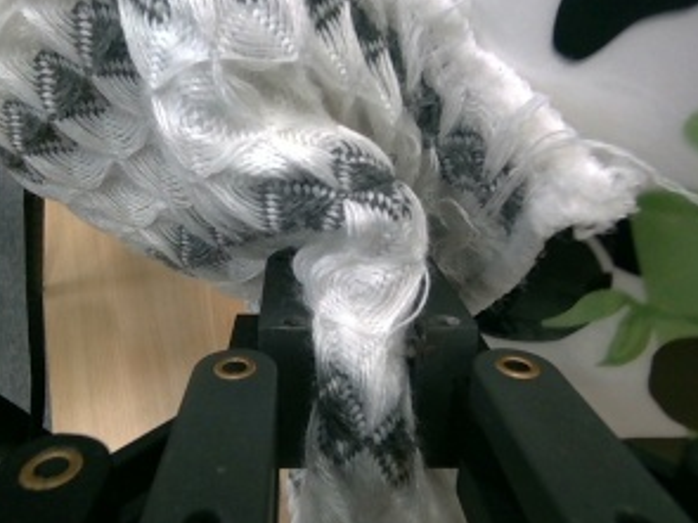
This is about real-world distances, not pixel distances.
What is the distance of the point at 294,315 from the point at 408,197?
0.085ft

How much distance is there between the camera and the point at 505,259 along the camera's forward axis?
104mm

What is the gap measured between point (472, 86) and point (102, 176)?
7.0 centimetres

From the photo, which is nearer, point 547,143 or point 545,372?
point 545,372

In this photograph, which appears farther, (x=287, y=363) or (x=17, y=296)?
(x=17, y=296)

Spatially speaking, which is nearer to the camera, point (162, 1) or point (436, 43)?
point (162, 1)

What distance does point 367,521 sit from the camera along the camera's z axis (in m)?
0.079

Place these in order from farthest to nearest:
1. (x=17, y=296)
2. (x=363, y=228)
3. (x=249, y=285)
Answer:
(x=17, y=296) → (x=249, y=285) → (x=363, y=228)

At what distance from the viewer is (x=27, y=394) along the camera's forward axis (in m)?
0.982

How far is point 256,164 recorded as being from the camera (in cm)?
8.0

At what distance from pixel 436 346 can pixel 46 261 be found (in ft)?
1.212

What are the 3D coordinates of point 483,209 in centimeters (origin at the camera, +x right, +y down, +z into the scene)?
(2.6, -1.0, 10.2)

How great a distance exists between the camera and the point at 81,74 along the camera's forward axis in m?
0.082

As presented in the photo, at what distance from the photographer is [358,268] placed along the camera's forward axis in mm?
82

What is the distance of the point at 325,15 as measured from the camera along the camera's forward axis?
7.9cm

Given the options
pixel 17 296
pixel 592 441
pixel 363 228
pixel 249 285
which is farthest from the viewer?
pixel 17 296

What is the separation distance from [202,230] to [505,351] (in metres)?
0.056

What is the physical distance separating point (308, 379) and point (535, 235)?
4.8 cm

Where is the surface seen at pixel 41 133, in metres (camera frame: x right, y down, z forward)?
(-0.054, -0.022, 0.085)

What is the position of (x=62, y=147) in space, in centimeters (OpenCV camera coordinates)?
(-5.1, -2.0, 8.7)

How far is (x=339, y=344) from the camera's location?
7.7cm

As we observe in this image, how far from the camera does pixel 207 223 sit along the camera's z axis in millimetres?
93
